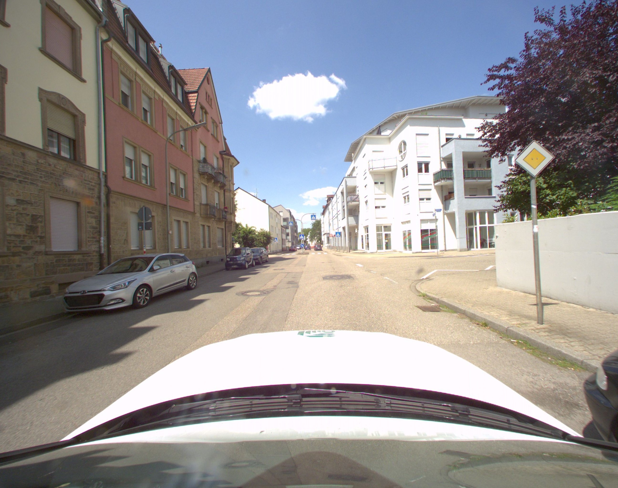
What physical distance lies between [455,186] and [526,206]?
1688 centimetres

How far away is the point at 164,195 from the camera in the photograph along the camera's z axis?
45.9ft

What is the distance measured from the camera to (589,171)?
6390 millimetres

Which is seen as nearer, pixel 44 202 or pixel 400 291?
pixel 400 291

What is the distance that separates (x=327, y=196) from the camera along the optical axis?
58268 millimetres

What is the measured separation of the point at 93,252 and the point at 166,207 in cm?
514

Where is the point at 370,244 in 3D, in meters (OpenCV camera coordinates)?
(6.68, 0.26, 27.14)

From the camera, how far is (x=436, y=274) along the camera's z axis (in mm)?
9819

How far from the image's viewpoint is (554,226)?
477 centimetres

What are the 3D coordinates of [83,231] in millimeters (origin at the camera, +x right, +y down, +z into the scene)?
(-8766, -424, 8831)

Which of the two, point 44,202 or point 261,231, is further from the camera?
point 261,231

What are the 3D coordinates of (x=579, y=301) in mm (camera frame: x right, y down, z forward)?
(5065, 1111, 4397)

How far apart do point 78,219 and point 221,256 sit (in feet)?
43.1

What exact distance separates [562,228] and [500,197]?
340 centimetres

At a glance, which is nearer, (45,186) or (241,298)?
(241,298)

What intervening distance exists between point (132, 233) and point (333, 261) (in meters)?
13.0

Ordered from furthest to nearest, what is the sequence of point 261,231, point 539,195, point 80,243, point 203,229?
1. point 261,231
2. point 203,229
3. point 80,243
4. point 539,195

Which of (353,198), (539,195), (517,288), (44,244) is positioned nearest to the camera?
(517,288)

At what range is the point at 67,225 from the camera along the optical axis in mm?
8365

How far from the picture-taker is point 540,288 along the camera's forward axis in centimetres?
513

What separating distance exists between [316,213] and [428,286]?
3052 cm

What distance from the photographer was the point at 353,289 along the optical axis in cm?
744

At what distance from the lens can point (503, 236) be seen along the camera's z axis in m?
6.03
